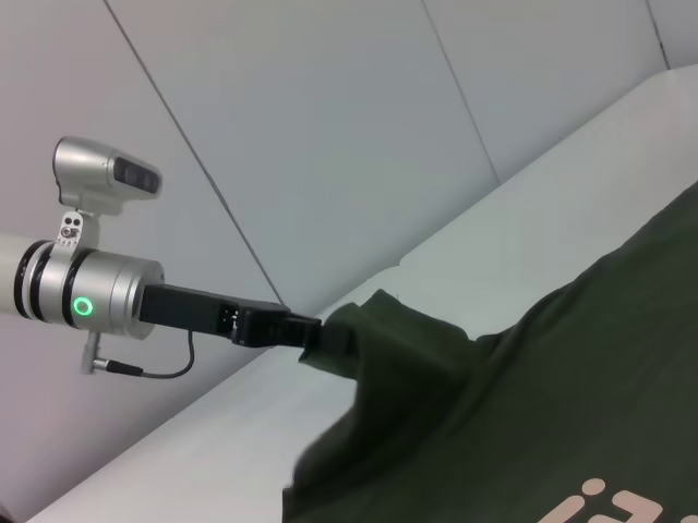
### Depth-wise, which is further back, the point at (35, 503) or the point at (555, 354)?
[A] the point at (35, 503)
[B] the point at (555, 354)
[A] the point at (35, 503)

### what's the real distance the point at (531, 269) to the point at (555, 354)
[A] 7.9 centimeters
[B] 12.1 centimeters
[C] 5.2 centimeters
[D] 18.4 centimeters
[D] 18.4 centimeters

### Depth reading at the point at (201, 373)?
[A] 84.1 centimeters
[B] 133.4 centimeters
[A] 84.1 centimeters

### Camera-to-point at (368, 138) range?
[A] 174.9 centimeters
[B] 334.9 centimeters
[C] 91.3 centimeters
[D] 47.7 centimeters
[C] 91.3 centimeters

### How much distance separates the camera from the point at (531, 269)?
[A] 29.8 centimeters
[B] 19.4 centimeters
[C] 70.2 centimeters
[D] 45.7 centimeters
[C] 70.2 centimeters

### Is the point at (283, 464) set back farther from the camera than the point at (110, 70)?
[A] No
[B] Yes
[A] No

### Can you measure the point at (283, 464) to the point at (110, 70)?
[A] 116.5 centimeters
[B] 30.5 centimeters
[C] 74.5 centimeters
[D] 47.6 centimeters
[D] 47.6 centimeters

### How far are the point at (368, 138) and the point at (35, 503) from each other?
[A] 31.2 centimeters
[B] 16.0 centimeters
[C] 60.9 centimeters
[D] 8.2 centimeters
[C] 60.9 centimeters

